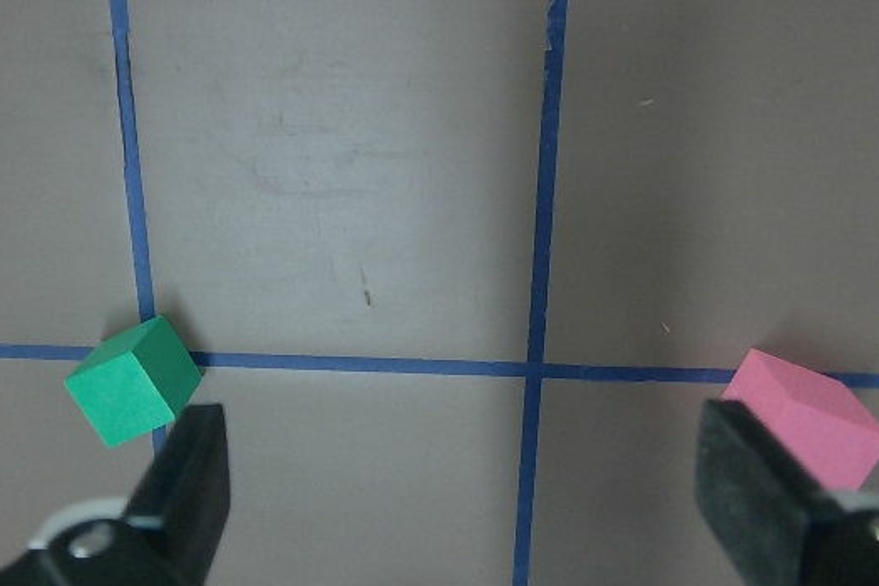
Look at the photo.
Input: Compute the depth of the green cube at (136, 379) in camera coordinates. (Unit: millimetres)
Output: Approx. 440 mm
Input: Ignoring left-right and up-down, how far ahead of the fingers along the approach axis is the pink foam cube at (811, 411), in millimetres?
Output: Approx. 235 mm
Input: Do I correct left or right to get aligned with the pink foam cube at (811, 411)?
Output: Right
Input: Would you say the green cube at (136, 379) is left or right of the gripper?
Output: Left
